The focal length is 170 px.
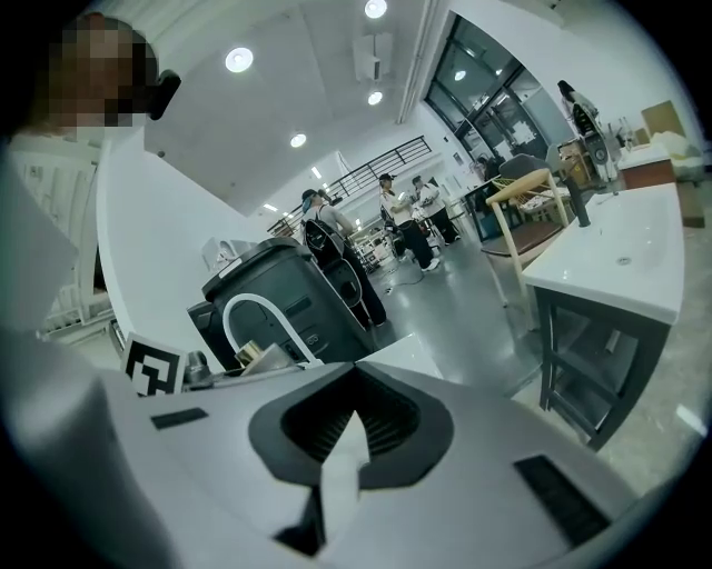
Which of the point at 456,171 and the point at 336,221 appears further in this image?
the point at 456,171

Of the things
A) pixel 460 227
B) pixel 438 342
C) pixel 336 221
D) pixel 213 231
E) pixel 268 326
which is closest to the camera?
pixel 268 326

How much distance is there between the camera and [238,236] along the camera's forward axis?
234.6 centimetres

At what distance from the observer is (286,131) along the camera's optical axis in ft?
12.529

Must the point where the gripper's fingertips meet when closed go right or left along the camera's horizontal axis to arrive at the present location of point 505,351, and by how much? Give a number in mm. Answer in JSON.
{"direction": "right", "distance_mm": 750}

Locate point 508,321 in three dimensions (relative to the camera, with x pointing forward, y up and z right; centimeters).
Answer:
(77.3, -23.7, 89.6)

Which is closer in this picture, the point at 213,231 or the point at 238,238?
the point at 213,231

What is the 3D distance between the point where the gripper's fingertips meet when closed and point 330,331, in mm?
678

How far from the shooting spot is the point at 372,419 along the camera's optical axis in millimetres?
84

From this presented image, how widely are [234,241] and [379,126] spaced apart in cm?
620.4

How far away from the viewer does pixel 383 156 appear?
4.938 metres

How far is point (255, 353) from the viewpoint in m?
0.173

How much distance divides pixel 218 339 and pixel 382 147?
265.10 inches

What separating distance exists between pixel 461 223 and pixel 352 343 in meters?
4.025

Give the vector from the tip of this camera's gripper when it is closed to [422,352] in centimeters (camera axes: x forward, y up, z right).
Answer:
(24.5, -11.0, 15.7)

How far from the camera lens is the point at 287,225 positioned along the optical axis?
5.417 m

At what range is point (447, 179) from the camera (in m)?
4.914

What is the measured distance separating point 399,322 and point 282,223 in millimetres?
5554

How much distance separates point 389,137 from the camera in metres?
4.804

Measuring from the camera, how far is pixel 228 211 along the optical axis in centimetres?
252.0

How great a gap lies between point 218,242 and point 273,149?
4509 millimetres

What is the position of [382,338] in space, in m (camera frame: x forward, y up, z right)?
(1.509, -0.532, 0.241)

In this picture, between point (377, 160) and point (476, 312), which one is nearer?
point (476, 312)

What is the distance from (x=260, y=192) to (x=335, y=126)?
346.5 cm

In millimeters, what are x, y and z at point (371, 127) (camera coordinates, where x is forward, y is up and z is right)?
(4726, 5495, 526)

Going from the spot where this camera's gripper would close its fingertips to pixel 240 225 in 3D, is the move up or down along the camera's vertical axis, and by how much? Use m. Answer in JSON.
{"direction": "up", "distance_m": 1.081}

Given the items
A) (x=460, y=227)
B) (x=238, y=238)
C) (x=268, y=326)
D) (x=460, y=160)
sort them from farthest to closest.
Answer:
1. (x=460, y=160)
2. (x=460, y=227)
3. (x=238, y=238)
4. (x=268, y=326)
